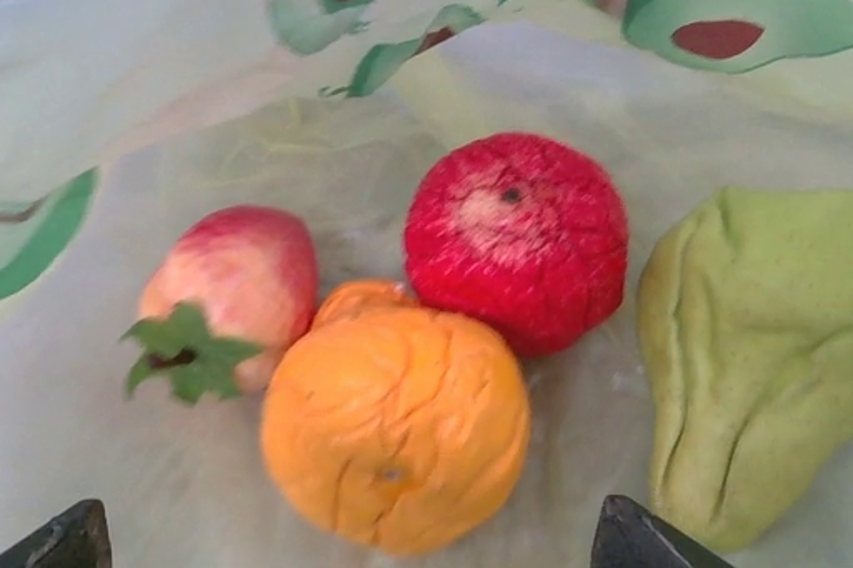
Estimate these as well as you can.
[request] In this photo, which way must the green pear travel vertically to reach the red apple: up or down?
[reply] up
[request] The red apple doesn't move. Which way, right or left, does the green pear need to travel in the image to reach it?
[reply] left
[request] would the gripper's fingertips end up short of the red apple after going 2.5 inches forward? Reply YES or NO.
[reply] YES
